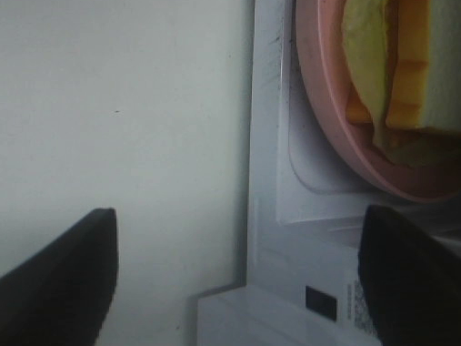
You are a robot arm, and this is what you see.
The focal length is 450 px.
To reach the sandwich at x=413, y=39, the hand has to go right.
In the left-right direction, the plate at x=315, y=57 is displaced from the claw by 40 mm right.
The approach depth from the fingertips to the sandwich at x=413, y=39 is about 159 mm.
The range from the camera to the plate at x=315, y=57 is 230 mm.
